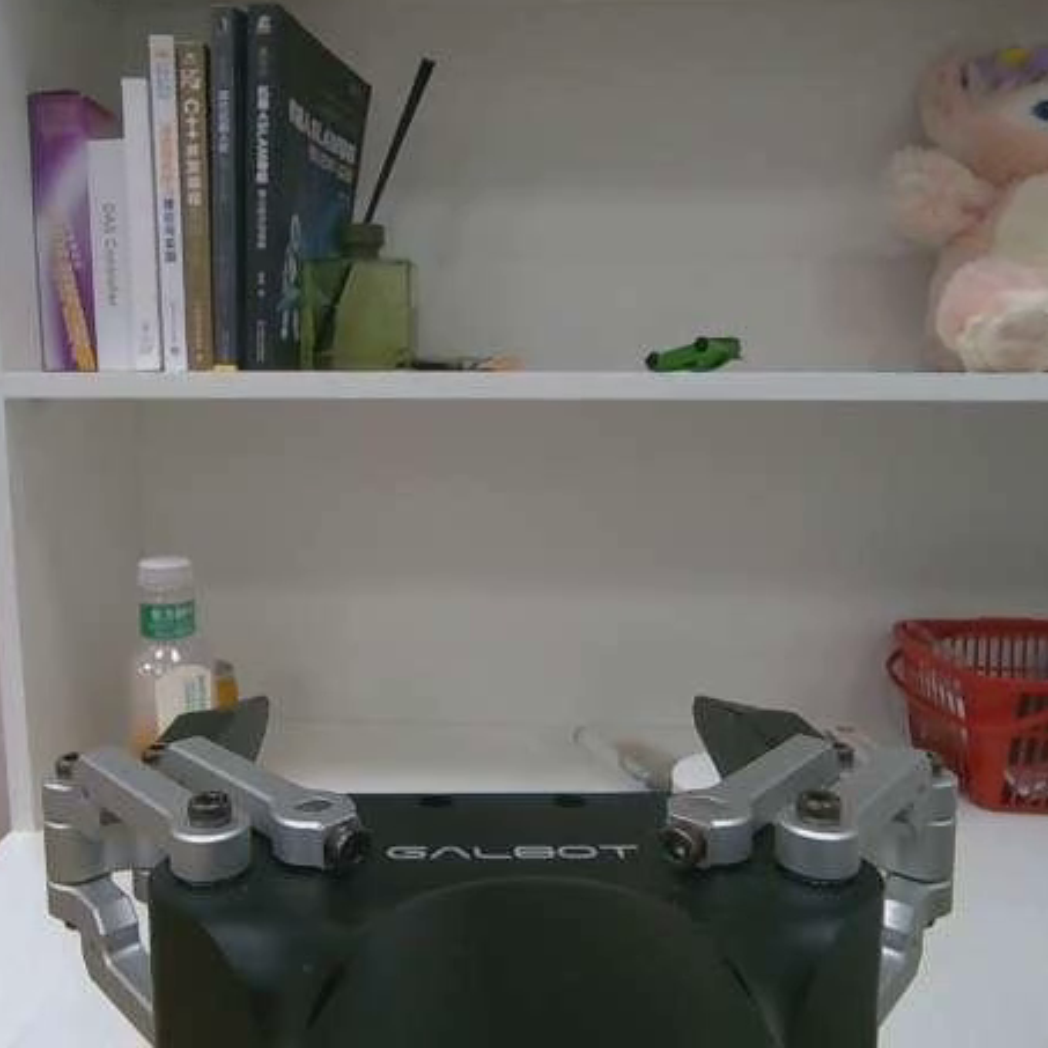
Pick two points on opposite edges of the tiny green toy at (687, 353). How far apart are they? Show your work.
Real size ~ 7.6 cm
Edges: (648, 353), (739, 353)
Apparent size = 739 - 648 = 91 px
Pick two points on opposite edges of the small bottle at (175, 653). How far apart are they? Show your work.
Real size ~ 5.3 cm
Edges: (137, 653), (209, 653)
Apparent size = 209 - 137 = 72 px
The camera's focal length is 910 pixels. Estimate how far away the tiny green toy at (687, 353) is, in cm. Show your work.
Distance = focal length * real size / apparent size = 910 * 7.6 / 91 = 76.0 cm
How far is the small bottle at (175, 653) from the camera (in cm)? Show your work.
Distance = focal length * real size / apparent size = 910 * 5.3 / 72 = 67.0 cm
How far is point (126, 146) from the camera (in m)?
0.665
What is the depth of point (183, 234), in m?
0.672
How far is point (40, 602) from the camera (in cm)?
70.0
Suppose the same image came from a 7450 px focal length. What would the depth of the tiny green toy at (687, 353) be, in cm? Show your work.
Distance = focal length * real size / apparent size = 7450 * 7.6 / 91 = 622.2 cm
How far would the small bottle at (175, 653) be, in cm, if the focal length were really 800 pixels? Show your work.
Distance = focal length * real size / apparent size = 800 * 5.3 / 72 = 58.9 cm
